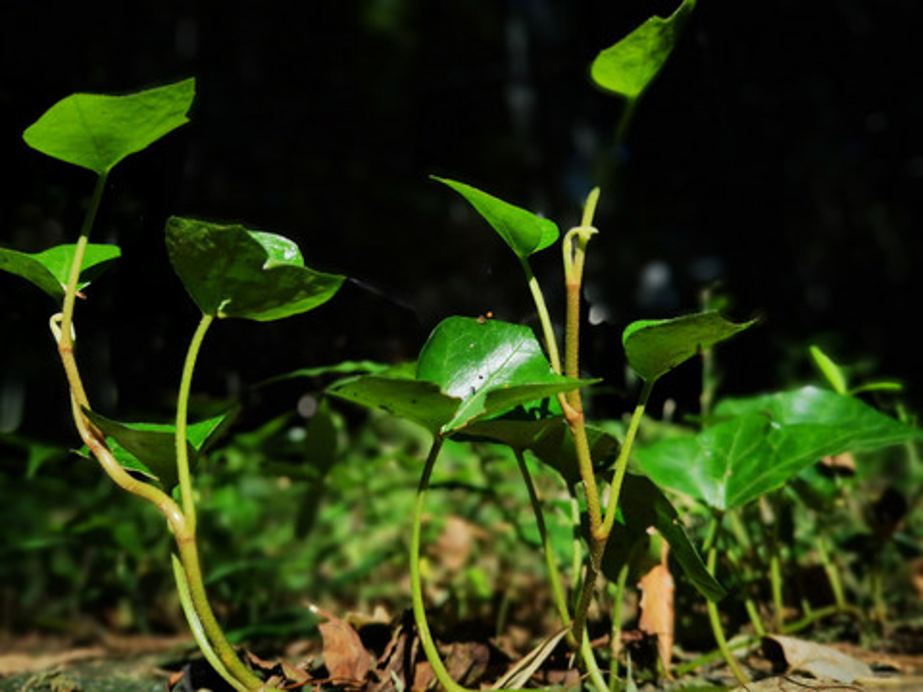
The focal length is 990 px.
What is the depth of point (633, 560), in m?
0.221
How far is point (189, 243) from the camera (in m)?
0.168
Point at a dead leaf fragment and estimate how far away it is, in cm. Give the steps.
Position in the image: (658, 608)
Opposite edges: (664, 543), (668, 677)
Size in the image = sqrt((668 - 664)^2 + (677 - 543)^2) = 134 px
Physical size: about 3.0 cm
Depth = focal length * physical size / size in the image = 990 * 3.0 / 134 = 22.2 cm
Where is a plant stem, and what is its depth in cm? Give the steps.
Position in the image: (185, 421)
Opposite edges: (189, 533), (202, 314)
Size in the image = sqrt((202 - 189)^2 + (533 - 314)^2) = 219 px
Physical size: about 3.9 cm
Depth = focal length * physical size / size in the image = 990 * 3.9 / 219 = 17.6 cm
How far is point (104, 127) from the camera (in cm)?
17.5
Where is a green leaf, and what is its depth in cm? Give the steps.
Position in the image: (462, 377)
Opposite edges: (327, 391), (587, 381)
Size in the image = sqrt((587 - 327)^2 + (391 - 381)^2) = 260 px
Physical size: about 4.8 cm
Depth = focal length * physical size / size in the image = 990 * 4.8 / 260 = 18.3 cm
